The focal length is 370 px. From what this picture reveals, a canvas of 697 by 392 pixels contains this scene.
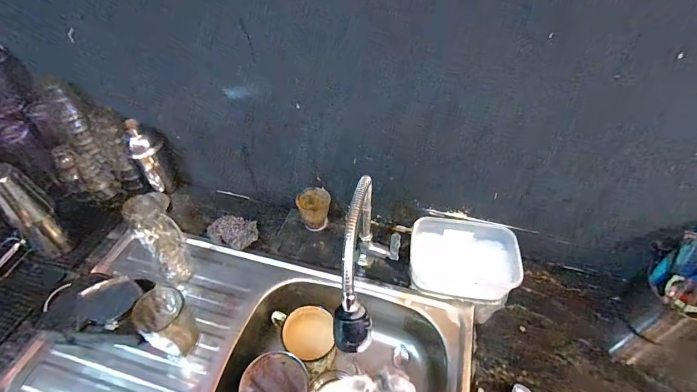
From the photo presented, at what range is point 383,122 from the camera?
0.711 meters

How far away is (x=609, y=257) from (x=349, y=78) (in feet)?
1.985

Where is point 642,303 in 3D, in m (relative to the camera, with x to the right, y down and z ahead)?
(0.551, 0.201, 0.687)

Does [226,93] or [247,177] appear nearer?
[226,93]

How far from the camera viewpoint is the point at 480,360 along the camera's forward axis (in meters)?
0.635

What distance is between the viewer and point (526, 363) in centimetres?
63.0

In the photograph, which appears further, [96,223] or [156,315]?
[96,223]

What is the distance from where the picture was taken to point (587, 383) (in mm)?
607

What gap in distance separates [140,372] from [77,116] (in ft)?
1.858

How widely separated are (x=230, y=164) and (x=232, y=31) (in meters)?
0.290

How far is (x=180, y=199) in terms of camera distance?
2.936 ft

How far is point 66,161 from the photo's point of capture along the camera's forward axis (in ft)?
2.757

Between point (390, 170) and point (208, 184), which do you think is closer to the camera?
point (390, 170)

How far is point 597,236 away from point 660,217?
0.334 feet

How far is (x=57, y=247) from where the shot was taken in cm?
79.0

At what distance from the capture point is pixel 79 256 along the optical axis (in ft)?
2.659

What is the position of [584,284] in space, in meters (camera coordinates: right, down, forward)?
(0.466, 0.174, 0.725)

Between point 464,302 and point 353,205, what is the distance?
1.183ft

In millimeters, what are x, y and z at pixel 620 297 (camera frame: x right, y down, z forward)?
(519, 193, 701)

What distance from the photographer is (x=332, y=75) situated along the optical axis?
69.3 cm

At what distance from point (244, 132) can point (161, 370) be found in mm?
484
